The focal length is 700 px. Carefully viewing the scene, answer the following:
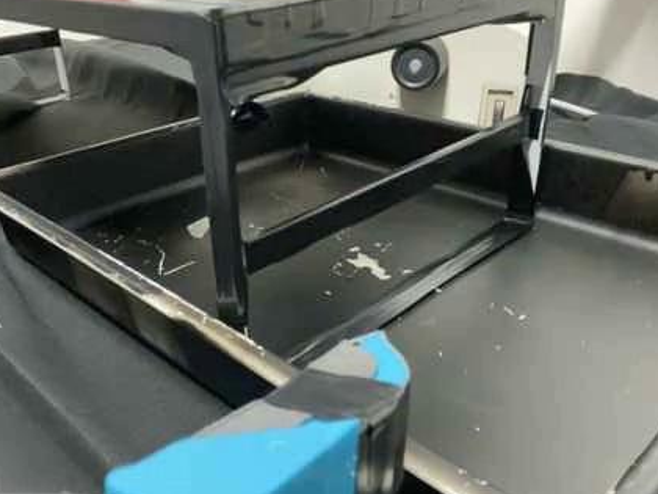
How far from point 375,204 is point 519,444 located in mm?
117

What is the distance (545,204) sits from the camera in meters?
0.457

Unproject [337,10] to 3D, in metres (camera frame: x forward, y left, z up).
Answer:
(0.253, -0.003, 0.083)

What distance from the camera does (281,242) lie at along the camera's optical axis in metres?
0.272

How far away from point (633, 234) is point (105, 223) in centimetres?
32.8

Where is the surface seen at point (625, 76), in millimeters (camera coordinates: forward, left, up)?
(696, -279, 160)

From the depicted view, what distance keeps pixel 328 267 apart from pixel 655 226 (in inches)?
7.44

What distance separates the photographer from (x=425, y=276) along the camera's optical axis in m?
0.379

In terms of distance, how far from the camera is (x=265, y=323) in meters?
0.348

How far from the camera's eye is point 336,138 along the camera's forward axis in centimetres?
56.9

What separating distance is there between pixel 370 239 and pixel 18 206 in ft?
0.675

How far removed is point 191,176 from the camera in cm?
51.7

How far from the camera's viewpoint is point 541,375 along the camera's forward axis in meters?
0.310

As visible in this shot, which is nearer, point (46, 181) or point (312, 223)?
point (312, 223)

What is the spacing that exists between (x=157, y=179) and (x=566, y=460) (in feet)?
1.111

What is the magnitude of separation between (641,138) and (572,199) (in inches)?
6.16

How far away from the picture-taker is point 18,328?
0.302 meters

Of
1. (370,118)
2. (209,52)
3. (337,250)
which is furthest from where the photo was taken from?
(370,118)

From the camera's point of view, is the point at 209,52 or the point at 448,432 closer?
the point at 209,52

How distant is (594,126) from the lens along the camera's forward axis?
0.593m

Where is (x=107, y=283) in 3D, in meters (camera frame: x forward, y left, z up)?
(0.318, 0.103, -0.017)

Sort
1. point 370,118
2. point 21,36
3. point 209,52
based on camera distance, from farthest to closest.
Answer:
point 21,36 → point 370,118 → point 209,52
